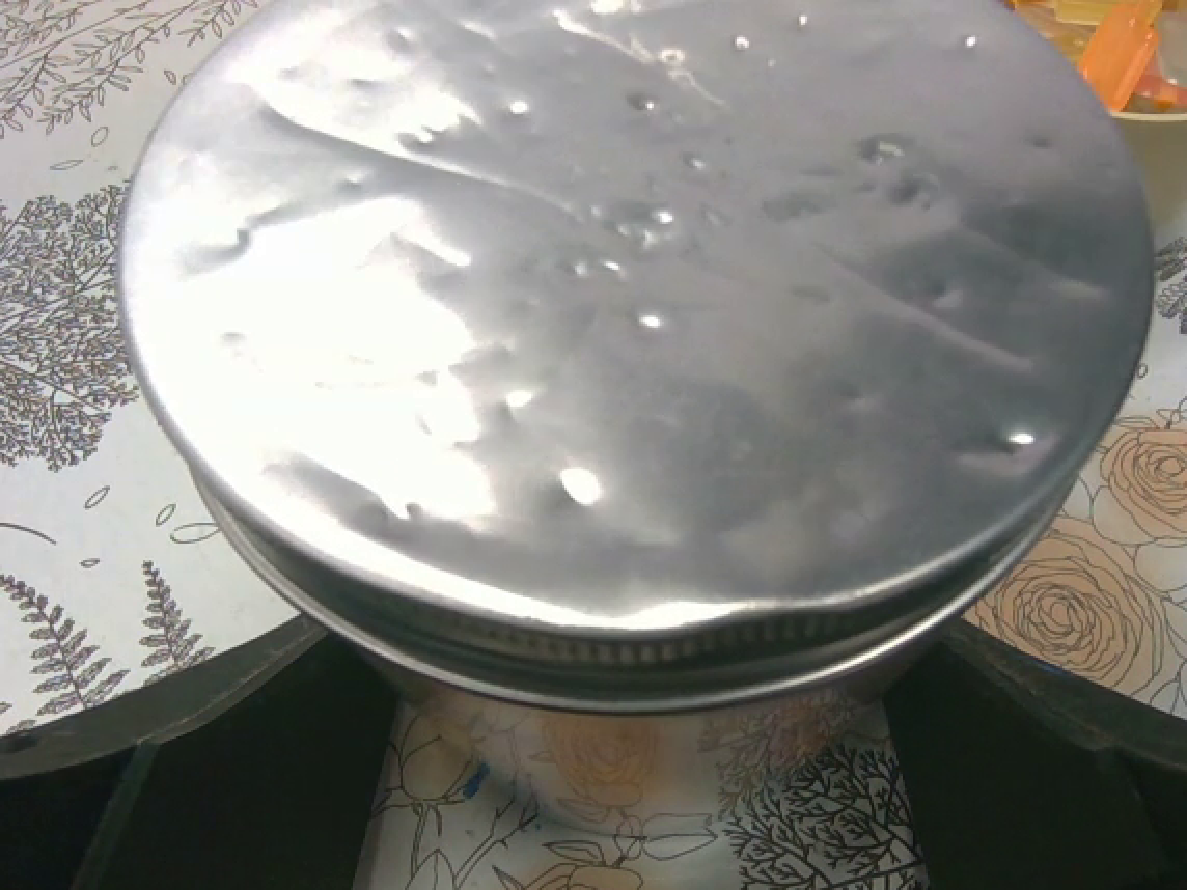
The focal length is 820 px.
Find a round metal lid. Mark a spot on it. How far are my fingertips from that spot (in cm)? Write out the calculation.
Where the fingertips would meet: pixel (640, 604), depth ≈ 14.9 cm
Round metal lid: pixel (602, 316), depth ≈ 6.0 cm
Forward = object depth - fingertip depth = 6.0 - 14.9 = -8.9 cm
Right of the fingertips ≈ -0.2 cm
Down from the fingertips ≈ -3.2 cm
Total distance = √(forward² + right² + down²) = √((-8.9)² + (-0.2)² + (-3.2)²) = 9.5 cm
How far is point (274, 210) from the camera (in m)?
0.063
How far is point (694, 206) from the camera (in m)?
0.065
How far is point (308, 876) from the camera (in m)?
0.103
